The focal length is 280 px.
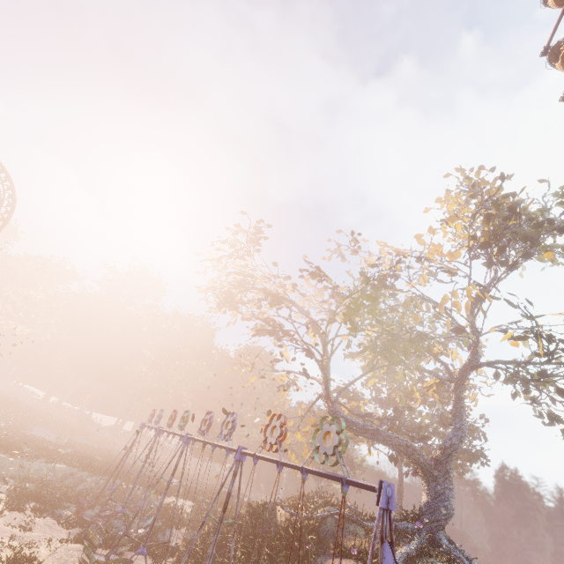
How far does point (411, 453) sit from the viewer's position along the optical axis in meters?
19.4

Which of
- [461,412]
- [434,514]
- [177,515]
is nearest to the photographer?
[434,514]

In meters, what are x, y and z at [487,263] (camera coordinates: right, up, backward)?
(17.60, 1.62, -24.12)

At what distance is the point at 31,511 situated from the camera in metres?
17.1

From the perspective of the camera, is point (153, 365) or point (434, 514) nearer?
point (434, 514)

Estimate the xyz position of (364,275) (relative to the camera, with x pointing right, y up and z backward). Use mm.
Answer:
(7410, 594, -25359)

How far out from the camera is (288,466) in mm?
7660

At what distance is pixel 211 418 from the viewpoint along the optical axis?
13.4 metres

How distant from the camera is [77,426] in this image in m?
55.3

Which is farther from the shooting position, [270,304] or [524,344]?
[524,344]

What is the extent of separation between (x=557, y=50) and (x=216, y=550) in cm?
3724

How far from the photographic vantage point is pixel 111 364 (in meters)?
64.3

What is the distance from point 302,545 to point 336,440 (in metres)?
12.8

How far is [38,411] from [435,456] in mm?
66055

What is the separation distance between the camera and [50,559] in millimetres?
13195

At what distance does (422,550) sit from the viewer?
1512cm

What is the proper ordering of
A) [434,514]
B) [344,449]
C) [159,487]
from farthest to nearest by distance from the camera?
[159,487] > [434,514] > [344,449]

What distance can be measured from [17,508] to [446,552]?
24748 millimetres

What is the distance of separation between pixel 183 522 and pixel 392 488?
23.6 meters

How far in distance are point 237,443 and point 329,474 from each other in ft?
269

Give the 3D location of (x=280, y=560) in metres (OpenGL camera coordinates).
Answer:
(-0.07, -14.47, -14.67)

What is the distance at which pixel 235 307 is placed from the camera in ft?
100

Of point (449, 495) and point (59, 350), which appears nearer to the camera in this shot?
point (449, 495)
